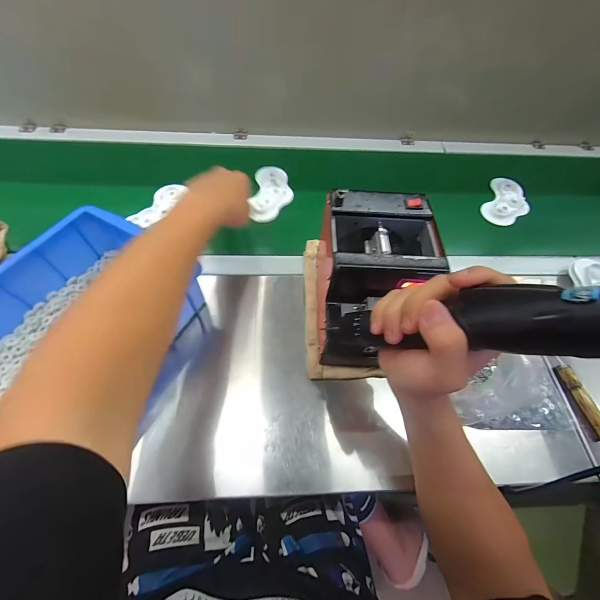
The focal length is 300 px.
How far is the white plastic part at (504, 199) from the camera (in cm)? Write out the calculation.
Edges: (479, 209), (530, 209)
Physical size ≈ 10.6 cm
Apparent size = 530 − 479 = 51 px
Depth = focal length × physical size ÷ apparent size = 300 × 10.6 ÷ 51 = 62.4 cm
